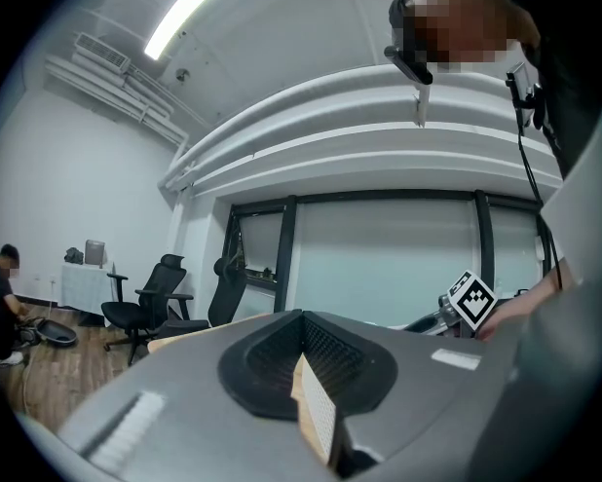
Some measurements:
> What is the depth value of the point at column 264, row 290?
about 1.52 m
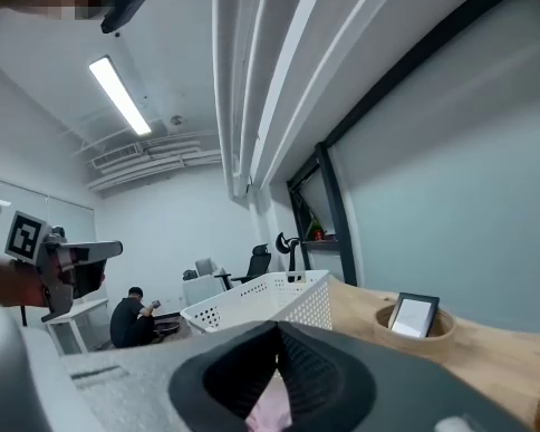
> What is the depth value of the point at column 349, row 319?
about 0.48 m
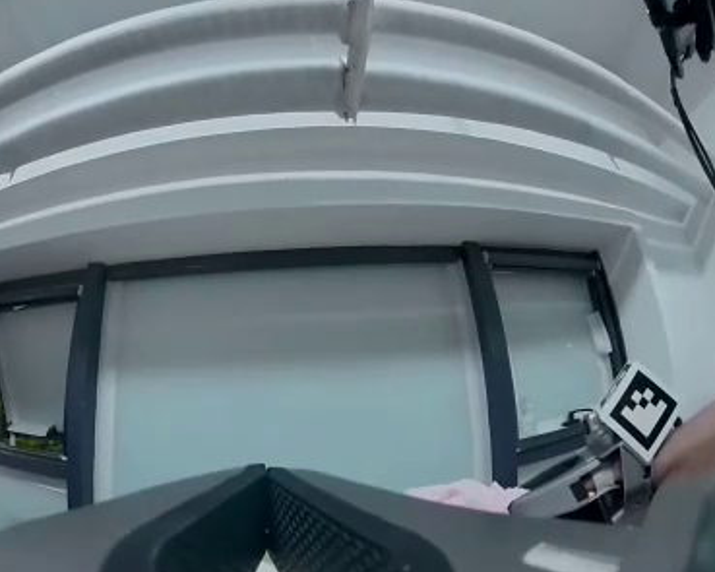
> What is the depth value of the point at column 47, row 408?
about 0.86 m
